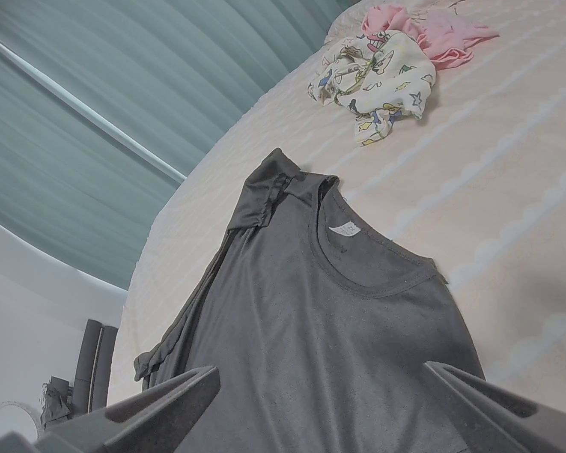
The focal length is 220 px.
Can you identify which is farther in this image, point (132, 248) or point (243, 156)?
point (132, 248)

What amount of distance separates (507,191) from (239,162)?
644 millimetres

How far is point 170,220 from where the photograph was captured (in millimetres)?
1015

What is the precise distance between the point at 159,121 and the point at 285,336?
1679 mm

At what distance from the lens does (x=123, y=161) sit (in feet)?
4.843

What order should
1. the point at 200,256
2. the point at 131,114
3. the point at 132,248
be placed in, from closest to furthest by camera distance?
the point at 200,256 < the point at 131,114 < the point at 132,248

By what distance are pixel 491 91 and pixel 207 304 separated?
0.546 metres

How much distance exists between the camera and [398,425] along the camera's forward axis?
0.103 m

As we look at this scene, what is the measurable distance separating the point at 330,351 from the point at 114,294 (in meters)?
2.782

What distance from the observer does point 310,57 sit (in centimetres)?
98.6

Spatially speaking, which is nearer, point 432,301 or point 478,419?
point 478,419

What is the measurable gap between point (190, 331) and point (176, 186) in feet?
5.174

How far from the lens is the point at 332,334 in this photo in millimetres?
182

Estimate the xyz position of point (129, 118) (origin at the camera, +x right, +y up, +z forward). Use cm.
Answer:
(-105.2, 75.2, 132.2)

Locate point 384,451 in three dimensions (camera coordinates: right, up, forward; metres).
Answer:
(0.067, -0.157, 0.096)

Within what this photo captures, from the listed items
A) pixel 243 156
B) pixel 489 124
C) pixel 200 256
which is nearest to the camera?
pixel 489 124

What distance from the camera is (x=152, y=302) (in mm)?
624

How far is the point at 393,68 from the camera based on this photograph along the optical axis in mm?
289

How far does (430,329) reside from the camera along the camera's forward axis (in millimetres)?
127

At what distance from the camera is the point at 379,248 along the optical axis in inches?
7.91

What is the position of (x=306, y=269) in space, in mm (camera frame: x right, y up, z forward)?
(26, -49, 247)

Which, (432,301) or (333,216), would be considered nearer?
(432,301)

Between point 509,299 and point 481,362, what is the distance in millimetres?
49
